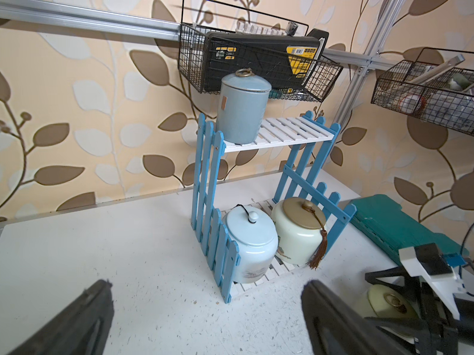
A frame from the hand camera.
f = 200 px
- Quick one: in the hand's frame, is the blue-grey canister up or down from the tool line, and how far? Answer in inches.
- In the end effector frame, the vertical misalignment between the approach axis and the blue-grey canister is 2.3 inches up.
- left or right for the blue-grey canister
- Aligning the TCP with the blue-grey canister requires a shift to the right.
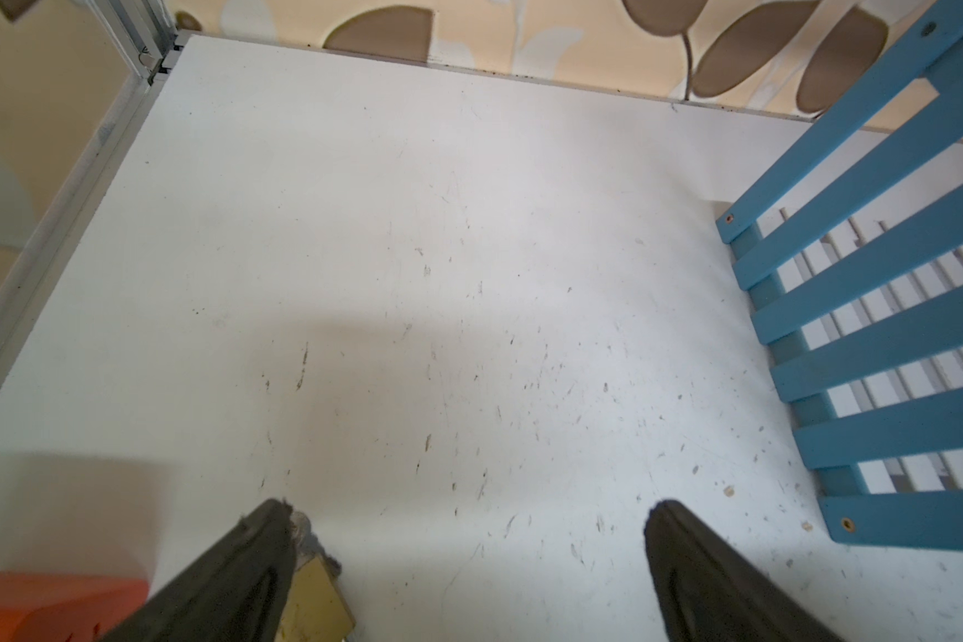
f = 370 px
- Quick one: in the hand's frame, is the orange block up or down from the tool line, and how far? Answer in inches.
- In the end effector frame, the vertical misalignment between the approach axis and the orange block is 1.5 inches down.
- left or right for the orange block
- Aligning the TCP with the orange block requires a shift to the left.
